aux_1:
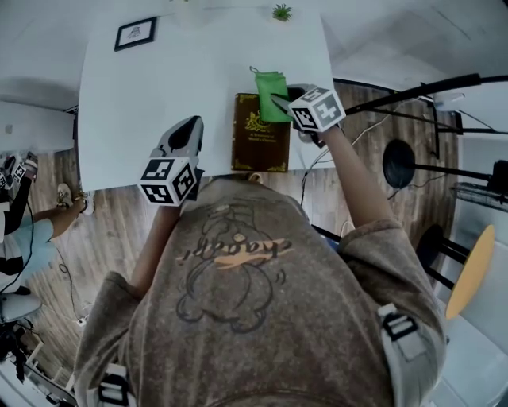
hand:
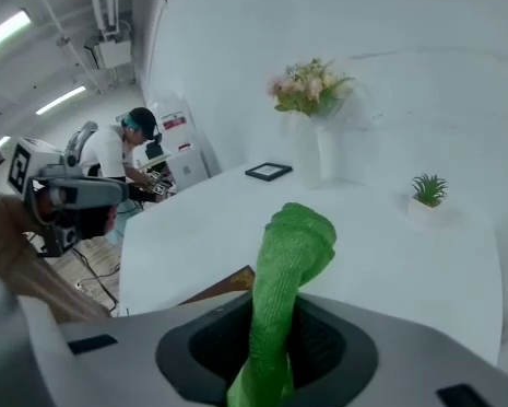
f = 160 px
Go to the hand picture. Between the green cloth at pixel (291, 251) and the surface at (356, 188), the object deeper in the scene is the surface at (356, 188).
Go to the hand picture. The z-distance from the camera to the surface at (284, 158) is 60.4 centimeters.
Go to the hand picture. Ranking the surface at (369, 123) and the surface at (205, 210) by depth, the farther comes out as the surface at (205, 210).
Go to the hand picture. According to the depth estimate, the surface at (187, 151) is 132.3 centimeters from the camera.
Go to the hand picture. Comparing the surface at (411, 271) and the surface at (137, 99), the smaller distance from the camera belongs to the surface at (411, 271).
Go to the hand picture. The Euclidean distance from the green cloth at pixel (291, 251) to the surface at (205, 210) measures 42.2 centimeters.
